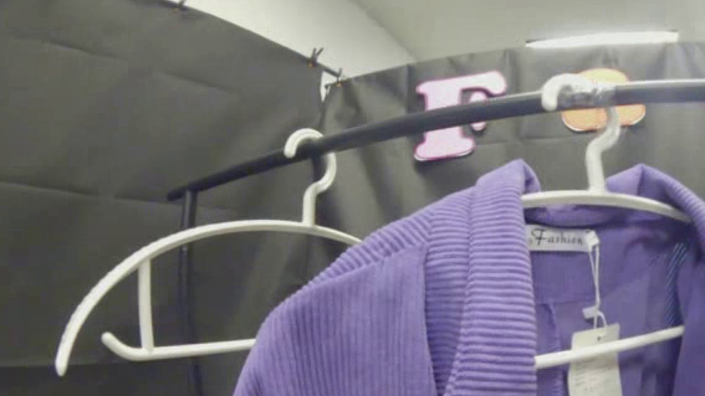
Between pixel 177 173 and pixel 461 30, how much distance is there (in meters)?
2.485

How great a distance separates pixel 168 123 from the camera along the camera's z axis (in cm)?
99.5

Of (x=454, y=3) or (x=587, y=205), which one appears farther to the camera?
(x=454, y=3)

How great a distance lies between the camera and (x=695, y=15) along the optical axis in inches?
65.78

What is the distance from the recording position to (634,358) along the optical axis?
7.53 inches

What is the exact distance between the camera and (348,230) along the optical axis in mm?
1157

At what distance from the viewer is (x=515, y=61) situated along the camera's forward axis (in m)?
1.106

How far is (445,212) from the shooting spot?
0.180m

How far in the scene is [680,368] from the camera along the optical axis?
0.161 metres

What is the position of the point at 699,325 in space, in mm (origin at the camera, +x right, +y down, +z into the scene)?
(206, 82, 159)

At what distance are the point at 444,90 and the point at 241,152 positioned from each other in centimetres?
64.4

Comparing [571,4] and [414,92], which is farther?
[571,4]

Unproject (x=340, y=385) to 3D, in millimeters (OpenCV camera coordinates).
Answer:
(-9, 88, 151)

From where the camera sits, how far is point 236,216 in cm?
107.4

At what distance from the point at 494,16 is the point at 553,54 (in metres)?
1.786

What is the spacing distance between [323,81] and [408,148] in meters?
0.584

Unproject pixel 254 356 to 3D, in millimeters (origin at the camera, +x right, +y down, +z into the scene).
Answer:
(-48, 77, 163)

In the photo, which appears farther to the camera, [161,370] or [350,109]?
[350,109]

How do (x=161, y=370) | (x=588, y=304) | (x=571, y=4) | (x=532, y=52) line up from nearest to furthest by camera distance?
1. (x=588, y=304)
2. (x=161, y=370)
3. (x=532, y=52)
4. (x=571, y=4)

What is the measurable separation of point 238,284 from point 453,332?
95.8 cm

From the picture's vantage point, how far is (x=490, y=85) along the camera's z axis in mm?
1108

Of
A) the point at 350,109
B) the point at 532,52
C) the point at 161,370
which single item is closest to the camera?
the point at 161,370

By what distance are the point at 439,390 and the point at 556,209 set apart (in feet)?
0.440
